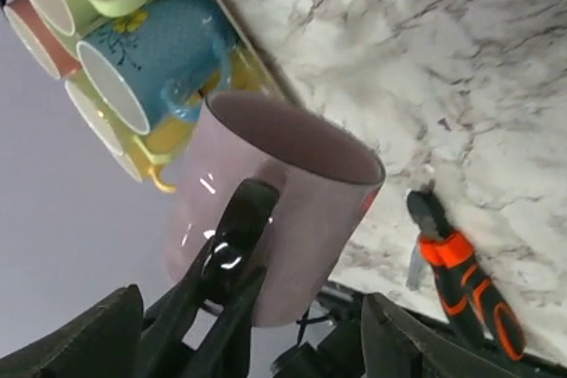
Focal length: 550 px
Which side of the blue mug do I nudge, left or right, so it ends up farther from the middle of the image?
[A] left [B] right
[B] right
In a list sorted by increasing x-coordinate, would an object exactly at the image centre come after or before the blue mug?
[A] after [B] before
[A] after
